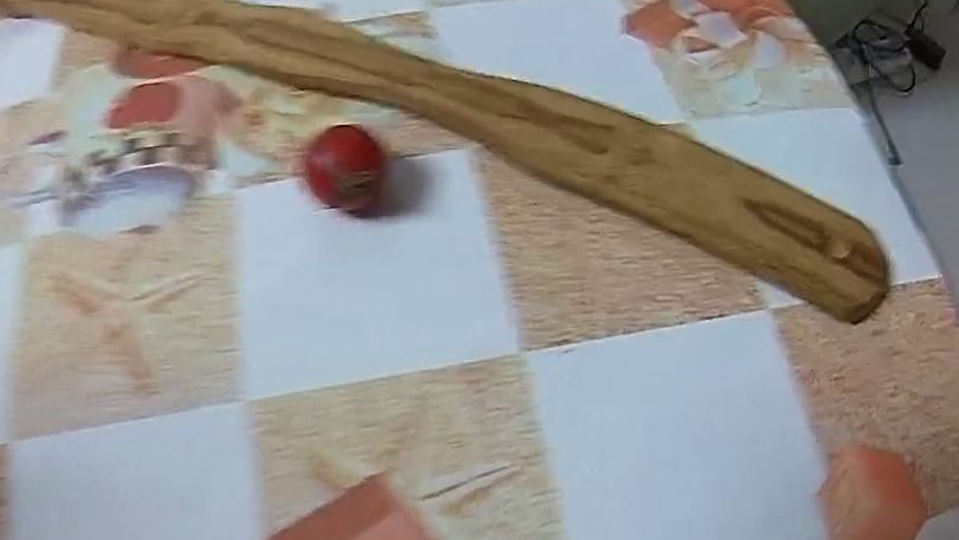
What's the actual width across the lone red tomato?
2.3 centimeters

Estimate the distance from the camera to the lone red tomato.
17.2 centimeters

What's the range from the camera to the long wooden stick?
19.5 centimeters

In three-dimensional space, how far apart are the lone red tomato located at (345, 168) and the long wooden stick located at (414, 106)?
3.7 centimeters

